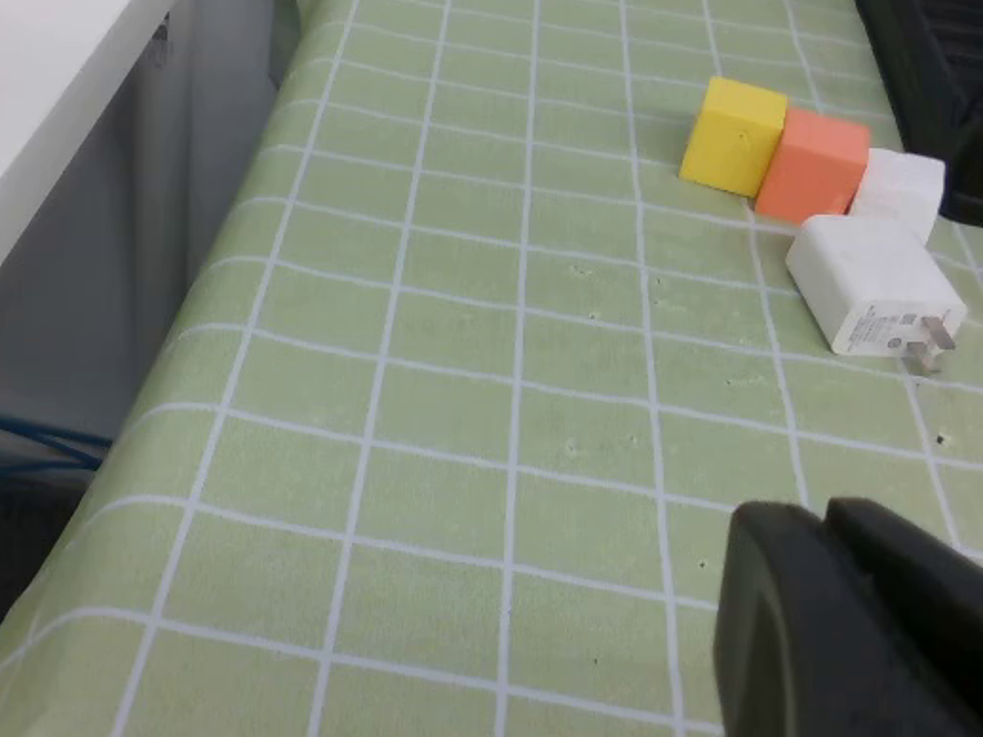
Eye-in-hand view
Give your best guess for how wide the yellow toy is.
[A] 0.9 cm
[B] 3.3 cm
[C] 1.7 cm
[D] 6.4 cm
B
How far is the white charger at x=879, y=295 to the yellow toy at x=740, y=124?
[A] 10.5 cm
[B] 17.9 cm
A
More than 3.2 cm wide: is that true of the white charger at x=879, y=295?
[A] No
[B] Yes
B
